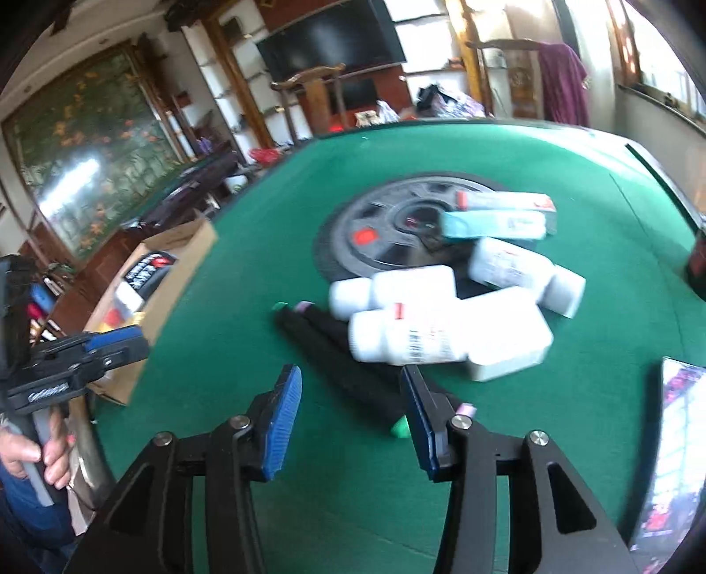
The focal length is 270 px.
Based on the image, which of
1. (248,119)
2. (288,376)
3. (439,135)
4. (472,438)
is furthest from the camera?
(248,119)

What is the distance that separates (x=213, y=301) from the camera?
284 millimetres

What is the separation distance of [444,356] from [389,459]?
63 millimetres

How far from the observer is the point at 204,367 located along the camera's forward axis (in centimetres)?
21.8

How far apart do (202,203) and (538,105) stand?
219.8 centimetres

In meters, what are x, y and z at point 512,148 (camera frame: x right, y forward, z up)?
(0.260, 0.328, 0.240)

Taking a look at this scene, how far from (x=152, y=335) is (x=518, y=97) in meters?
1.355

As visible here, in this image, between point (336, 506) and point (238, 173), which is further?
point (238, 173)

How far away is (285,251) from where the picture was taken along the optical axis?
0.991 feet

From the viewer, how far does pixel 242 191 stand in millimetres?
545

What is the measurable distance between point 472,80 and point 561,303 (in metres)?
2.093

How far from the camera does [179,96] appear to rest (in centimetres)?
217.2

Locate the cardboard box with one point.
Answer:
(175, 262)

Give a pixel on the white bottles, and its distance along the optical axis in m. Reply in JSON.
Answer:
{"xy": [424, 317], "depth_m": 0.139}

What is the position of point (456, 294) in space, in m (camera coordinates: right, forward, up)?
(0.077, 0.186, 0.003)

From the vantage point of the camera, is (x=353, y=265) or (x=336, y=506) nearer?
(x=336, y=506)

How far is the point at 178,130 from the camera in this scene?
7.738ft

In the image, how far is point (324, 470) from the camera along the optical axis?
13.2 centimetres

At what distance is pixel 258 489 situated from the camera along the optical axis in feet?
0.433
